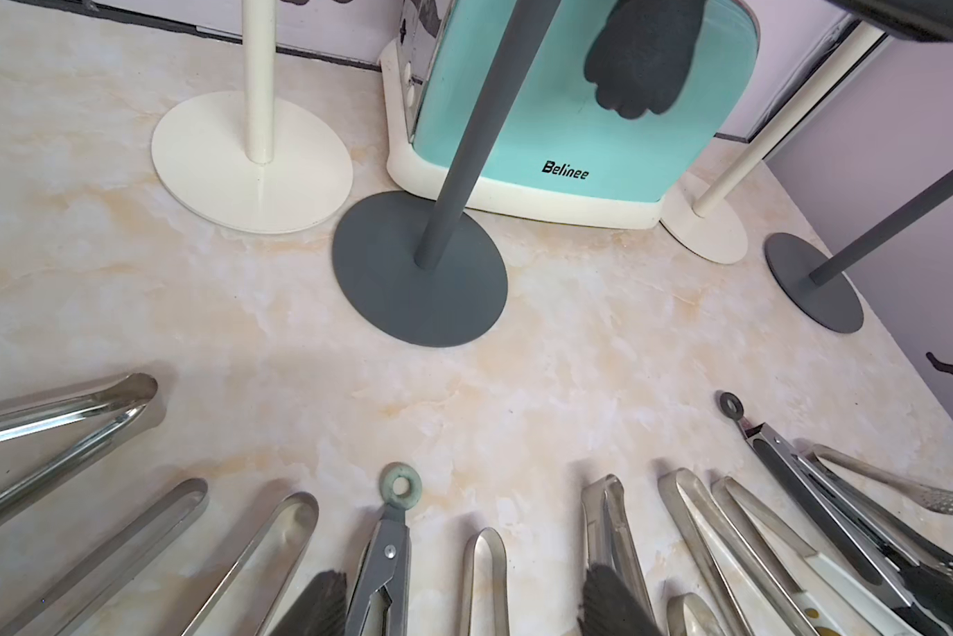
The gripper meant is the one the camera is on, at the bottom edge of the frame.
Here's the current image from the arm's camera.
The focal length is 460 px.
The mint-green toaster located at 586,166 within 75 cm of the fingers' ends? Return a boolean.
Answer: True
